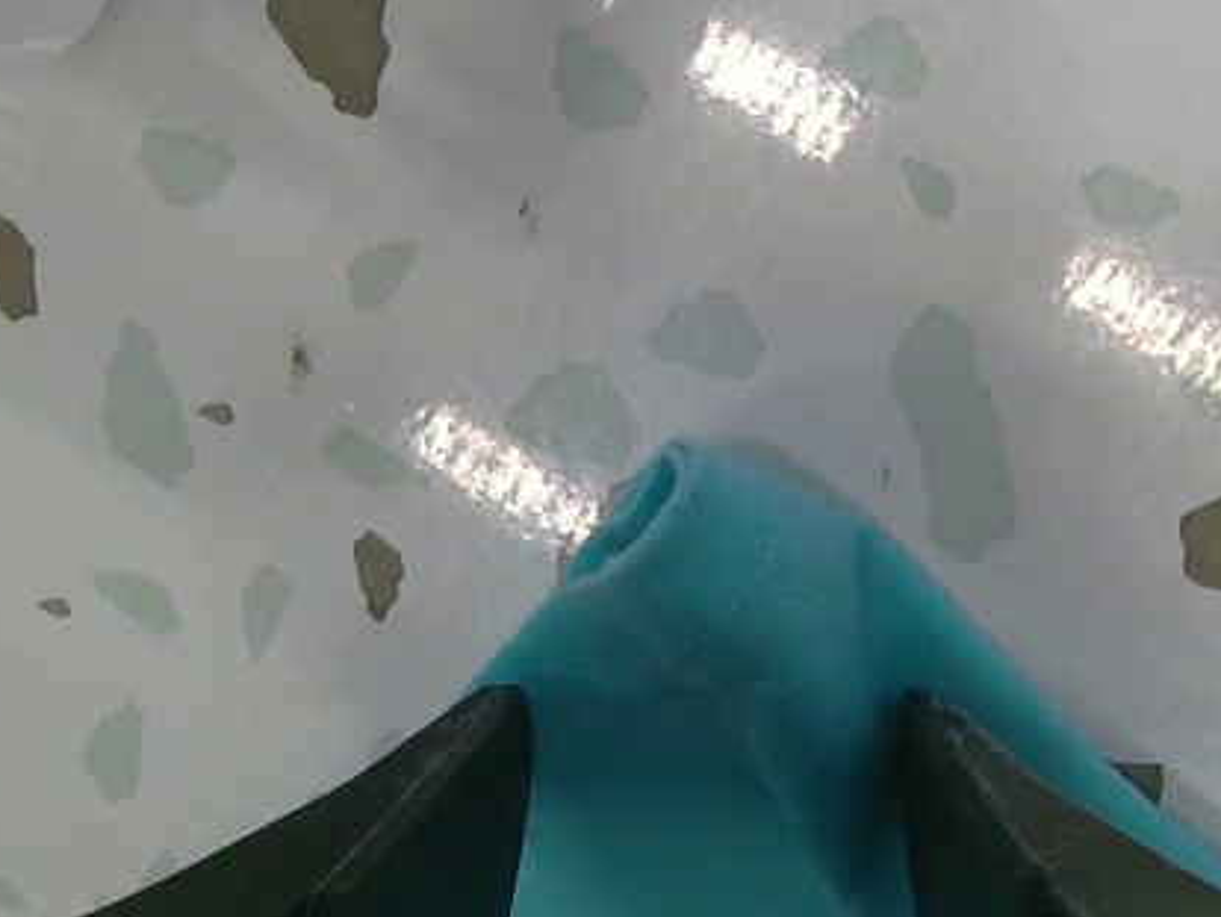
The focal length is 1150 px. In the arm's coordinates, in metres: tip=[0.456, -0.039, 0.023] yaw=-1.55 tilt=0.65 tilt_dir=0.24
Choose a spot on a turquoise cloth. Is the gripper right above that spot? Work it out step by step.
Turquoise cloth: pixel (732, 641)
Spot straight below the gripper: (710, 715)
Error right in the picture ≈ 0.004 m
Error up in the picture ≈ 0.012 m
Picture right, in the arm's axes = (cos(yaw), sin(yaw)) = (cos(-1.55), sin(-1.55)) = (0.021, -1.000)
Picture up, in the arm's axes = (-sin(yaw), cos(yaw)) = (1.000, 0.021)
Move = error right × picture right + error up × picture up = 0.004 × (0.021, -1.000) + 0.012 × (1.000, 0.021) = (0.012, -0.004) m
New position = tip + move = (0.456, -0.039) + (0.012, -0.004) = (0.468, -0.043) m
Length of the move = √(0.012² + (-0.004)²) = 0.013 m
Lined up (within 0.02 m)? 0.013 < 0.02, so yes
